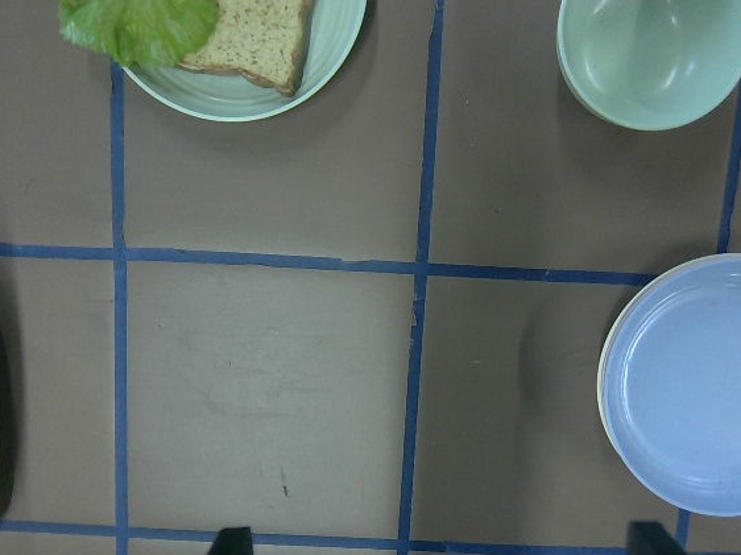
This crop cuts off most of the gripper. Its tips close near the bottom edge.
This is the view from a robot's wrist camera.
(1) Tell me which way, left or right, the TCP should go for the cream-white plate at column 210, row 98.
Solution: Left
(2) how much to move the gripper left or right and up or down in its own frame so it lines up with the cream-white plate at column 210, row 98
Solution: 14.9 centimetres left / 19.3 centimetres up
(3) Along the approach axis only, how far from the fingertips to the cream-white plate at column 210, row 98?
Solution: 32.8 centimetres
